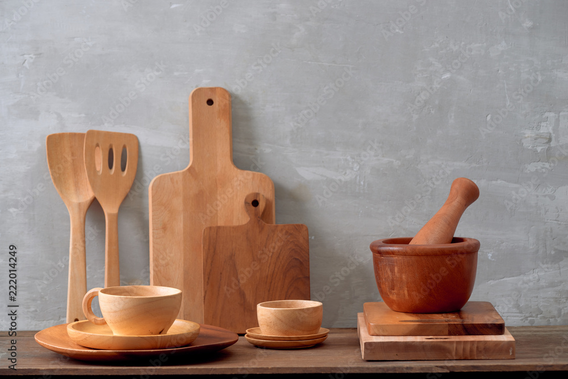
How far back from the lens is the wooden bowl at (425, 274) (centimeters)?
92.9cm
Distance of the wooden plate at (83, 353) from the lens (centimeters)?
88.6cm
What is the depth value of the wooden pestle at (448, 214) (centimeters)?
99.0cm
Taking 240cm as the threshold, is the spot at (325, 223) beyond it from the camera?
Nope
